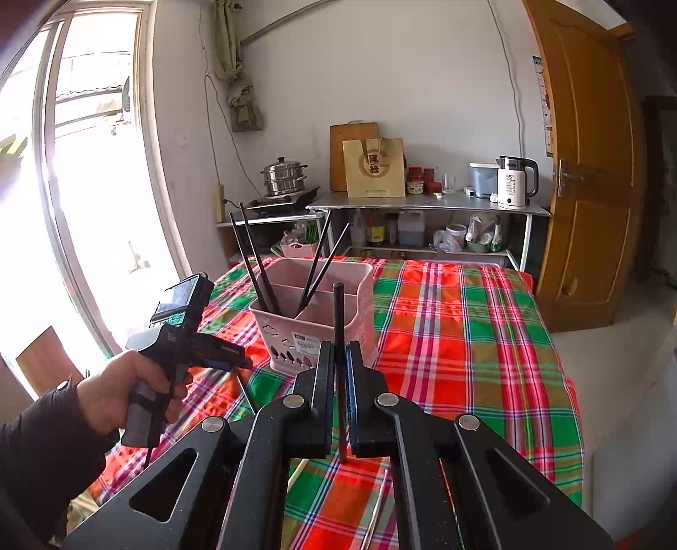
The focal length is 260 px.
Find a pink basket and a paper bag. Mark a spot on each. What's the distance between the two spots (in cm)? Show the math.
Pink basket: pixel (292, 339), depth ≈ 31.7 cm
Paper bag: pixel (375, 163), depth ≈ 124.1 cm
Offset in the image plane ≈ 74.2 cm
Depth offset = 124.1 - 31.7 = 92.4 cm
Straight-line distance = √(offset in the image plane² + depth offset²) = √(74.2² + 92.4²) = 118.5 cm
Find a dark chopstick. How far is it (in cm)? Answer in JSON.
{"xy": [262, 302], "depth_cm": 35.0}
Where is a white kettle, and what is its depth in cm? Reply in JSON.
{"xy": [513, 195], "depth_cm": 91.3}
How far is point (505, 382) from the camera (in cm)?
27.8
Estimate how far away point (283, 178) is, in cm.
139.5
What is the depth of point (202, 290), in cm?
28.8
